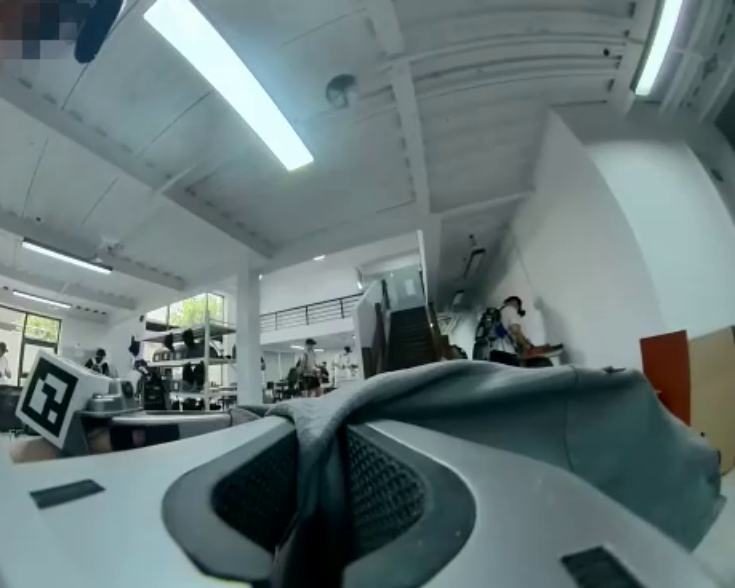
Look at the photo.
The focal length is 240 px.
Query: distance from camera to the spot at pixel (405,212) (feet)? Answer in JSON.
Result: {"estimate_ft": 8.9}
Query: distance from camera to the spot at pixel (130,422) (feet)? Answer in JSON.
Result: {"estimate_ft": 0.4}
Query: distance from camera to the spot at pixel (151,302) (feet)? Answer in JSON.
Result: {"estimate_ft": 11.5}
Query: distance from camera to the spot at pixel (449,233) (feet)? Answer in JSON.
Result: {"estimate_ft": 11.4}
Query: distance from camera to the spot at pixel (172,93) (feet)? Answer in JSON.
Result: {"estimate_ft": 3.1}
